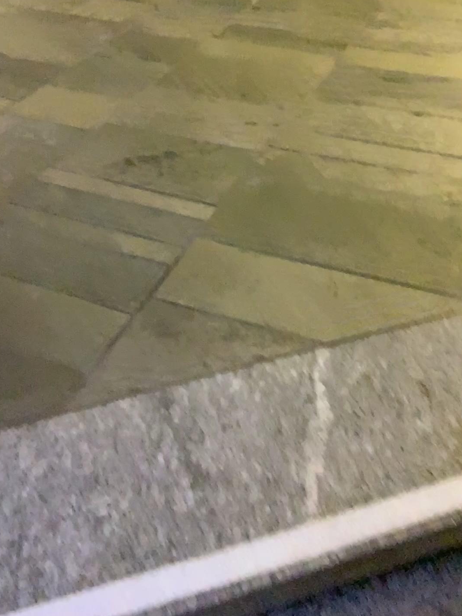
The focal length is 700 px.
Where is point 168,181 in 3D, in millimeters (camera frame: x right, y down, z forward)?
(-146, -295, 1618)

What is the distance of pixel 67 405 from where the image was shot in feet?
3.71

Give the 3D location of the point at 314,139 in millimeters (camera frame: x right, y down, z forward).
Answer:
(214, -431, 1755)

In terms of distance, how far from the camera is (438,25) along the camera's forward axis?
2.37 metres

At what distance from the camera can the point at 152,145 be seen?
5.75ft

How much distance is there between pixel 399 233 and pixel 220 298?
1.37 ft

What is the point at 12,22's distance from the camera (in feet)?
8.20

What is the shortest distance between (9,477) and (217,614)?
0.35 m

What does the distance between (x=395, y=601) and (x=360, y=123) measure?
121 cm

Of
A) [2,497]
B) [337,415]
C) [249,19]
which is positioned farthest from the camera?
[249,19]

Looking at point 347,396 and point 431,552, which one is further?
point 347,396

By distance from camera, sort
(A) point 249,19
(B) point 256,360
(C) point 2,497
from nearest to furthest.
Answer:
(C) point 2,497 < (B) point 256,360 < (A) point 249,19

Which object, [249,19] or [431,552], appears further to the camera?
[249,19]

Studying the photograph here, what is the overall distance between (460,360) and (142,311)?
57 cm

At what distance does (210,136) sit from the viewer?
178cm

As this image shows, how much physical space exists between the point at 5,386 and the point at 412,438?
657mm

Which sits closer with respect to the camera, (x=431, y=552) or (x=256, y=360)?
(x=431, y=552)

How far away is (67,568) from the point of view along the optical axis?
928mm

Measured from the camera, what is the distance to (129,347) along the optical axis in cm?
123

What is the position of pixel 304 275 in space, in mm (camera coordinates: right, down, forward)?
(144, -62, 1346)

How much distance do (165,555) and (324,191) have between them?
0.92 metres

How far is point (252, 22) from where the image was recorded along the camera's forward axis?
2.44 metres

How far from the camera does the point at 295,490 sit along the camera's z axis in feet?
3.27
